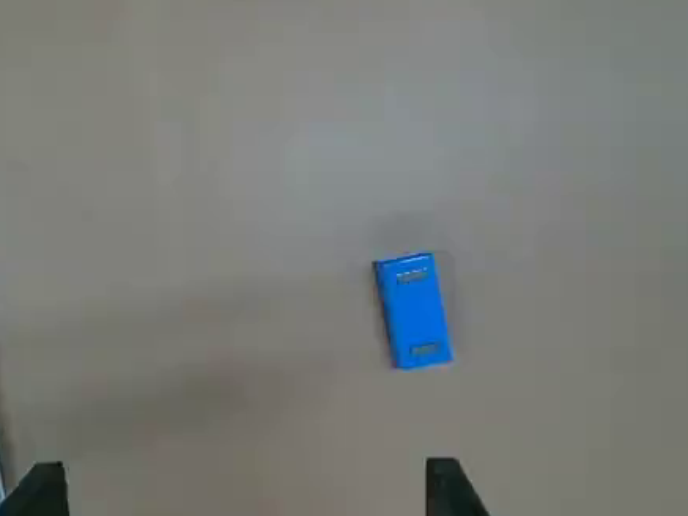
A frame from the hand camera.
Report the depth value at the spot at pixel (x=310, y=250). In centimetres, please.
61.3 centimetres
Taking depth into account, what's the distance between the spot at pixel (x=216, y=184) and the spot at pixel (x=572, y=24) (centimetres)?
38.8 centimetres
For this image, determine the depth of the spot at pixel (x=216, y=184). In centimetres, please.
59.9 centimetres
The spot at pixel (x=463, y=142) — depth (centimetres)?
62.1 centimetres
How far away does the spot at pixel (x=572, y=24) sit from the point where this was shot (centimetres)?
62.4 centimetres
